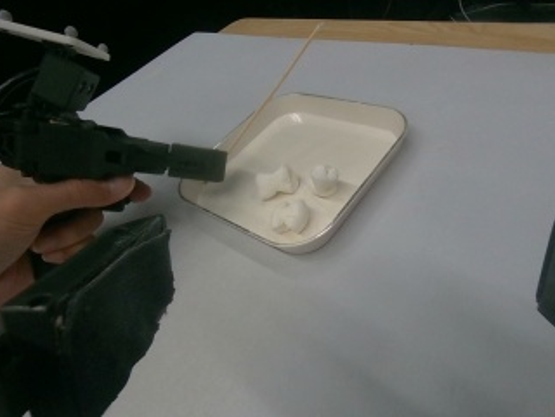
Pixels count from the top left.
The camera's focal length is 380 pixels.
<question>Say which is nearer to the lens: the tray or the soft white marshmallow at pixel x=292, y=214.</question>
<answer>The soft white marshmallow is nearer the lens.</answer>
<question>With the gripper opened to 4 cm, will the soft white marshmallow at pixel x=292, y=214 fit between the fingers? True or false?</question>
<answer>true</answer>
